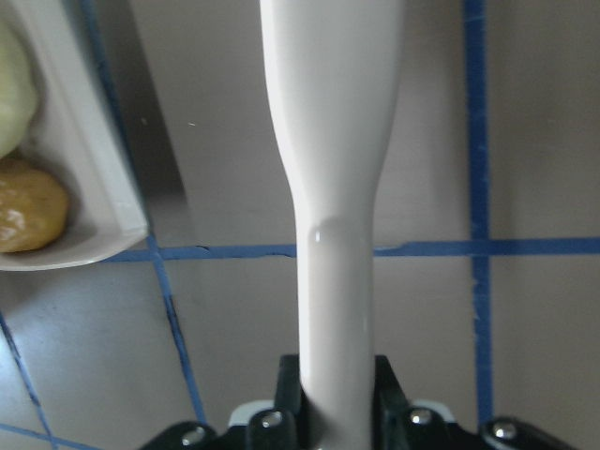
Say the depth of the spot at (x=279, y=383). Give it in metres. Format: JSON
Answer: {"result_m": 0.136}
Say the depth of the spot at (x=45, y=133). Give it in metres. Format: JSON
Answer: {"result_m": 0.312}
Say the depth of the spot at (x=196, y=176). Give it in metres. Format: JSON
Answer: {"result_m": 0.290}
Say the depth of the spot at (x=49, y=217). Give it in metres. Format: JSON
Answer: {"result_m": 0.310}
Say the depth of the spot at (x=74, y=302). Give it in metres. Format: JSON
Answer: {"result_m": 0.373}
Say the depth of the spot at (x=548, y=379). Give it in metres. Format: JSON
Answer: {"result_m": 0.267}
